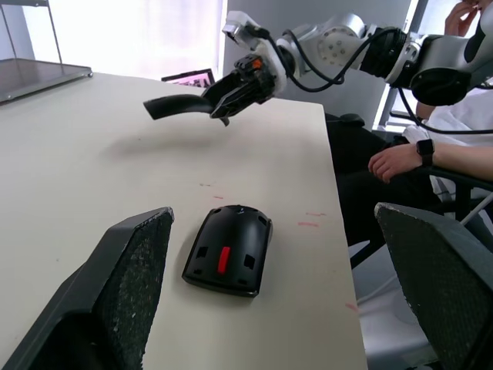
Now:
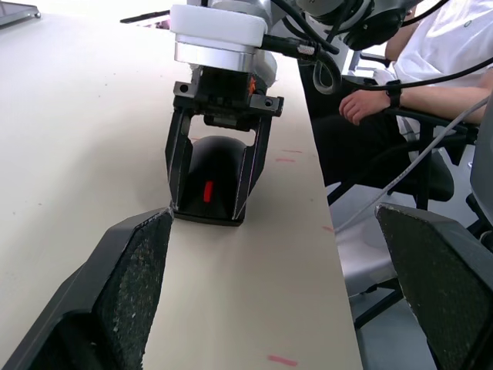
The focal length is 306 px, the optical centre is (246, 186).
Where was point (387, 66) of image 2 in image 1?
[418, 124]
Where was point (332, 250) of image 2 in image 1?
[355, 332]
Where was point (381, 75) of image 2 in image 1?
[412, 134]
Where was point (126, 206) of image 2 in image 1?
hidden
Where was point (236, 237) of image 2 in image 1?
[250, 309]
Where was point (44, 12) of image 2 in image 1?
[96, 72]
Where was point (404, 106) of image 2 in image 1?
[437, 166]
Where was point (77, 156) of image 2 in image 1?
[103, 210]
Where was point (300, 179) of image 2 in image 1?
[323, 246]
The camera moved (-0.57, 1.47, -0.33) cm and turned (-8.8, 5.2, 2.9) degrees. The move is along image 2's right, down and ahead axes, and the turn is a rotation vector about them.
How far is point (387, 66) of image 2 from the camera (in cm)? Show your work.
In image 1: (418, 124)
Lens distortion: small
Corrected for the turn = (418, 124) rotated by (8.8, -5.2, -2.9) degrees = (385, 69)
Parallax in y = 69 - 66 = 3 px, too small to triangulate
Depth ≈ 107.7 cm
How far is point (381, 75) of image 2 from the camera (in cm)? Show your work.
In image 1: (412, 134)
Lens distortion: small
Corrected for the turn = (412, 134) rotated by (8.8, -5.2, -2.9) degrees = (379, 80)
Parallax in y = 80 - 75 = 5 px, too small to triangulate
Depth ≈ 94.6 cm
